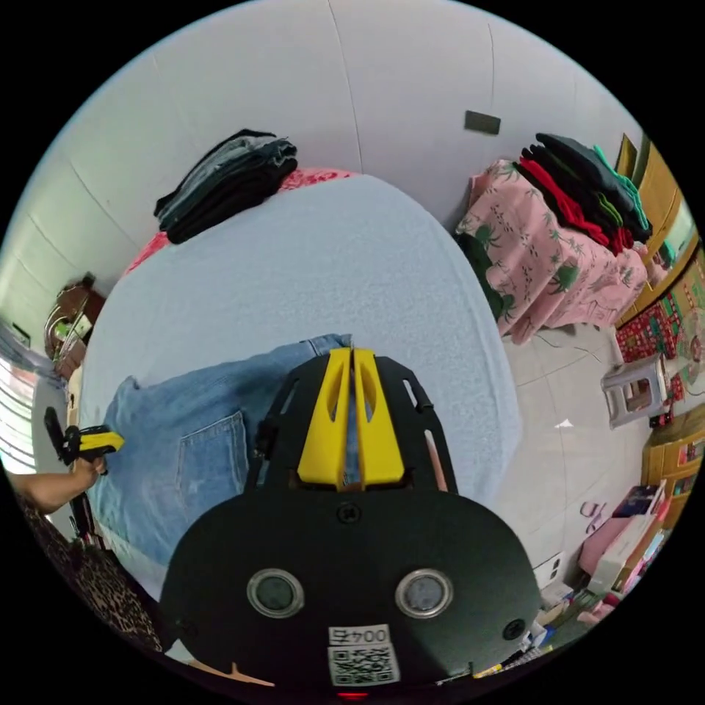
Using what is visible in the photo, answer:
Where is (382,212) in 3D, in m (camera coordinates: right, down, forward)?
(0.044, -0.228, 0.271)

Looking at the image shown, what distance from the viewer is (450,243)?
0.23m

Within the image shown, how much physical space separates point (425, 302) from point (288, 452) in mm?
197

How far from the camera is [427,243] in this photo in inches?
9.37

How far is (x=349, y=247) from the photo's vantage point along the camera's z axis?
0.819 feet

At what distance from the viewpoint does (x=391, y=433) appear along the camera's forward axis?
7.2 cm

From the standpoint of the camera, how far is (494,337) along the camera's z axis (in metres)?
0.19

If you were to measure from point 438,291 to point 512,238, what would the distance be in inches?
24.81

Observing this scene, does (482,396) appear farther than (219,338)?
No

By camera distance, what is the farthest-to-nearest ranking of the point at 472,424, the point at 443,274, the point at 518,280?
the point at 518,280
the point at 443,274
the point at 472,424

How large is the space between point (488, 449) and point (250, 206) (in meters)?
0.56

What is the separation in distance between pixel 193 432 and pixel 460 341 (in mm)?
303

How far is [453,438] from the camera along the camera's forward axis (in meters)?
0.16

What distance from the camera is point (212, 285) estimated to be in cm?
26.8

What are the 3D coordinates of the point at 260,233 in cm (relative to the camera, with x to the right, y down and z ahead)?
(-16.2, -21.5, 29.4)

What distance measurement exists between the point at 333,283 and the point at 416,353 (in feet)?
0.41

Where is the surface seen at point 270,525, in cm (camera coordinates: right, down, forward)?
(-2.2, 4.3, 4.1)

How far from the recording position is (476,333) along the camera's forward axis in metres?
0.19

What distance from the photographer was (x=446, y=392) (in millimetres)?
174

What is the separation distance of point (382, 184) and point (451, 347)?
1.137ft

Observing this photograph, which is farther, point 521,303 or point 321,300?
point 521,303

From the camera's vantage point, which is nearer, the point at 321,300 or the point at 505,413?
the point at 505,413

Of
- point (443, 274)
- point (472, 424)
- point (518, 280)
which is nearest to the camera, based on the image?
point (472, 424)
